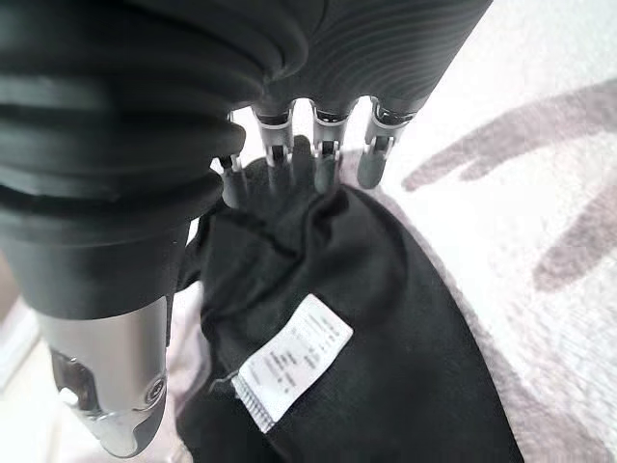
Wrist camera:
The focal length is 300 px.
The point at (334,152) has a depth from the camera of 5.8 inches.
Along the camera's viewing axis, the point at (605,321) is 4.2 inches out.
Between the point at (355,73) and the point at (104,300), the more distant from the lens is the point at (355,73).
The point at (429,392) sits 5.1 inches from the camera.
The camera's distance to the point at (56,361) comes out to 2.8 inches.
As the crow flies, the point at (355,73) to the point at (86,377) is 4.2 inches.
